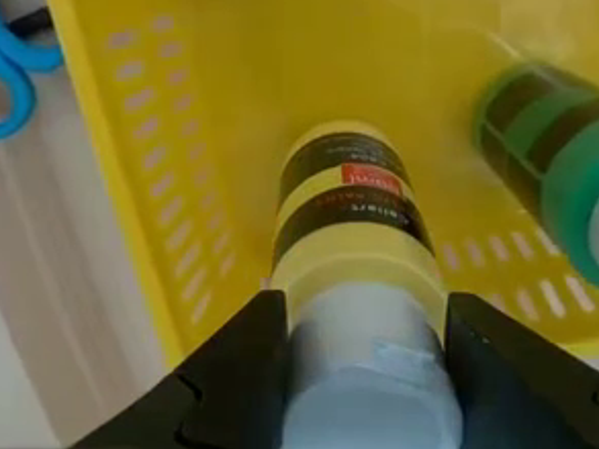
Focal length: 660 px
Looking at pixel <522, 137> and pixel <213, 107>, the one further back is pixel <213, 107>.
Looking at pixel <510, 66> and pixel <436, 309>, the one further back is pixel <510, 66>.
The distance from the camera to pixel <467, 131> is 19.6 centimeters.
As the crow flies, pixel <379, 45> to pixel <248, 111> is 4.2 centimeters.
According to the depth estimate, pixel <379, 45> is 18.7 centimeters from the camera.
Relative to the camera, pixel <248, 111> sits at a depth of 19.4 centimeters.
